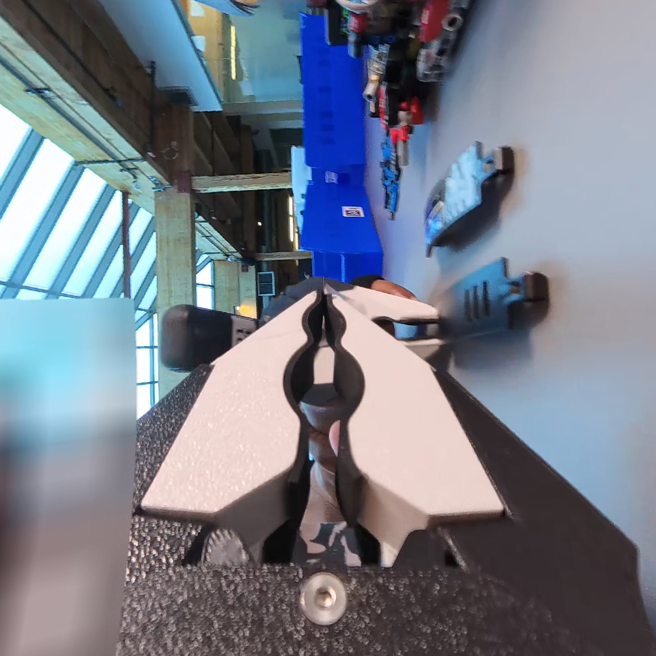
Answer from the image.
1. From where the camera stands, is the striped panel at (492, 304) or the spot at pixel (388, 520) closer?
The spot at pixel (388, 520), it seems.
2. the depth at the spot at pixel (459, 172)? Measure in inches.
6.2 inches from the camera.
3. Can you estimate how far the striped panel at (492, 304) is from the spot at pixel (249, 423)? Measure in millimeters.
About 97 millimeters apart.
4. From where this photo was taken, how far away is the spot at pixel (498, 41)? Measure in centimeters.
I'd say 14.5 centimeters.
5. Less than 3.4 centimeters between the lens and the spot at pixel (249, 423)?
no
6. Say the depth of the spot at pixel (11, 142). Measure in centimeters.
Its depth is about 450.0 centimeters.
